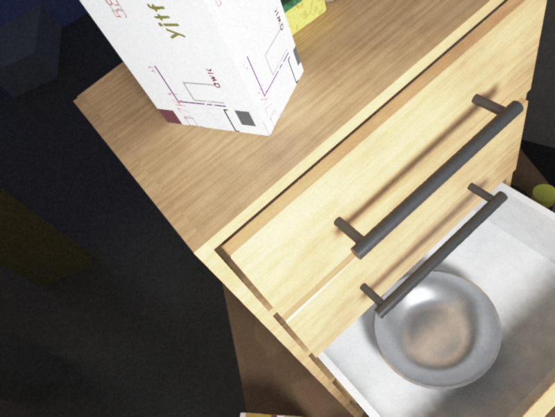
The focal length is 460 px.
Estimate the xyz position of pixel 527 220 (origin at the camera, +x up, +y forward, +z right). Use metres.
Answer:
(-0.015, 0.547, 0.299)

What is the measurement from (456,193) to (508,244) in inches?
7.88

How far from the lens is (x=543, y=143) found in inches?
32.54

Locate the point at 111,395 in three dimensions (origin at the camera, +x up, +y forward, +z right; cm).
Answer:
(-68.2, 166.8, -60.6)

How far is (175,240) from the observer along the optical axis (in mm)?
1970

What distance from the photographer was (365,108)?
30.6 cm

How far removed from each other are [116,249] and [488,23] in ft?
6.395

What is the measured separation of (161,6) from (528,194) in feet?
2.808

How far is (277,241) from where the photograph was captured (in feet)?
1.014

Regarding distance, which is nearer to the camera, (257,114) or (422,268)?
(257,114)

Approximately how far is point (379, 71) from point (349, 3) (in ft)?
0.290

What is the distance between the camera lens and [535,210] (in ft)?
1.709

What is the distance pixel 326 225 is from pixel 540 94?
0.602 meters

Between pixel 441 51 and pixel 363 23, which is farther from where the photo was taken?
pixel 363 23

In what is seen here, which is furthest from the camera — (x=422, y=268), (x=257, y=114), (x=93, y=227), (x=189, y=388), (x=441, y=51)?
(x=93, y=227)

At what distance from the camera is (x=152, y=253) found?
1.971 m

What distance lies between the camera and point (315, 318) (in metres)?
0.415

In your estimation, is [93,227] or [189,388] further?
[93,227]

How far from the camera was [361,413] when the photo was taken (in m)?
0.768

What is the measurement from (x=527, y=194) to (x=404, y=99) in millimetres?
681

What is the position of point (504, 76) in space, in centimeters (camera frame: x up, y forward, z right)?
(10.8, 37.5, 18.6)

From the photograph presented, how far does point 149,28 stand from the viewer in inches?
10.65

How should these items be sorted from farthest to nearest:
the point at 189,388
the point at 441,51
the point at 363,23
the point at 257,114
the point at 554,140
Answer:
1. the point at 189,388
2. the point at 554,140
3. the point at 363,23
4. the point at 441,51
5. the point at 257,114
